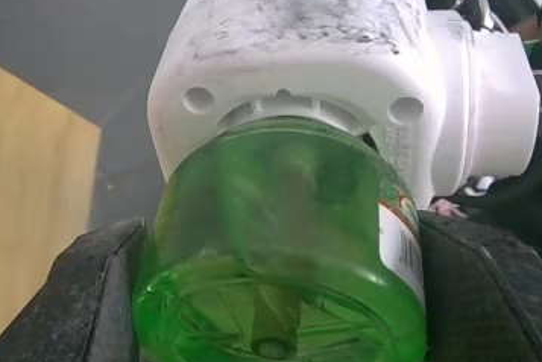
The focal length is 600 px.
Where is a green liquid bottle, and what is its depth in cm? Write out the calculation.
Pixel: (281, 303)
Edge pixels: (141, 265), (419, 265)
Span in pixels = 419 - 141 = 278 px
Physical span ≈ 3.9 cm
Depth = focal length × physical span / span in pixels = 600 × 3.9 / 278 = 8.4 cm
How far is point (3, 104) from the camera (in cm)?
45.5
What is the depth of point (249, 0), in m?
0.109
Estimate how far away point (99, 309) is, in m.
0.071
